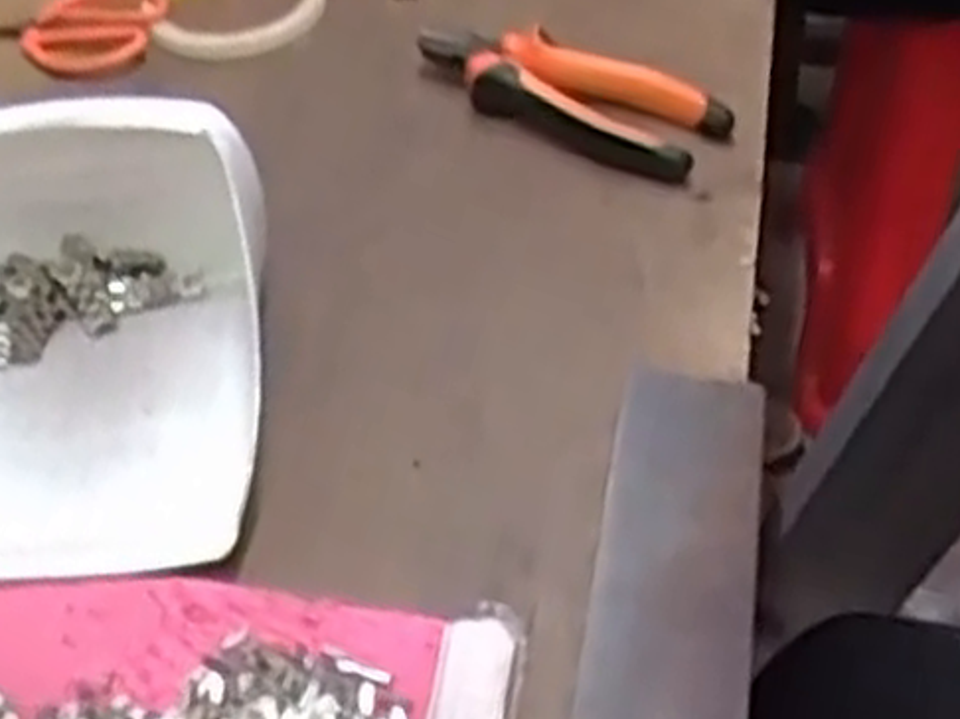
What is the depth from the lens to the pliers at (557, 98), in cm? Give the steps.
Opposite edges: (425, 31), (727, 143)
Real size parallel to the image plane ≈ 14.9 cm
Size in the image = √((727 − 425)² + (143 − 31)²) = 322 px
Focal length ≈ 1470 px
Distance = focal length × real size ÷ size in the image = 1470 × 14.9 ÷ 322 = 68.0 cm
